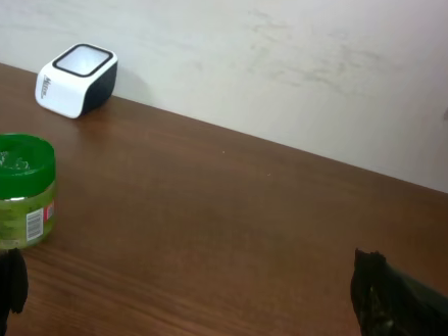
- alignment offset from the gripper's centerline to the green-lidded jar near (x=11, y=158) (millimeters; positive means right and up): -137, -45
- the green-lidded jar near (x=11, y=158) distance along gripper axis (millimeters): 167
